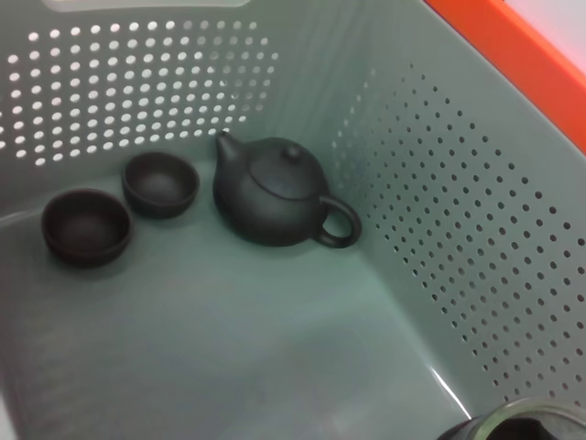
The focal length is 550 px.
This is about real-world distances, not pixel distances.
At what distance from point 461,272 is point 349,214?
0.285 feet

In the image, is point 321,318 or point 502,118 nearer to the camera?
point 502,118

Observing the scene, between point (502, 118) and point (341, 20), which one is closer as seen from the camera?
point (502, 118)

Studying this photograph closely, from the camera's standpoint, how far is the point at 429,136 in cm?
33.1

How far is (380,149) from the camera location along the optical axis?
365 mm

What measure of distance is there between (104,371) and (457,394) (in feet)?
0.715

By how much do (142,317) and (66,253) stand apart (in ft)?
0.184

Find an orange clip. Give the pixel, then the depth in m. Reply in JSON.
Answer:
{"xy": [540, 54], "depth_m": 0.270}

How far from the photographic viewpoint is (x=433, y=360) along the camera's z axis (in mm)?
373

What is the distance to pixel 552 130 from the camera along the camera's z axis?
27.2 centimetres

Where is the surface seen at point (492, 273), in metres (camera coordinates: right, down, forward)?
(0.111, 0.029, 0.321)

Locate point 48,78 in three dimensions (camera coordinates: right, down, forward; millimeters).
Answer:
(-127, -74, 285)

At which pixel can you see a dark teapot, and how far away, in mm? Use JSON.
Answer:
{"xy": [274, 192], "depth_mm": 360}

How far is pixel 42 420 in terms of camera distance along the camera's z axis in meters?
0.278

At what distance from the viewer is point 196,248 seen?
0.365m

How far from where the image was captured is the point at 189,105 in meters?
0.353

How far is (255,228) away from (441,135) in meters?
0.132

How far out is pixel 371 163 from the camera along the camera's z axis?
37.6 cm
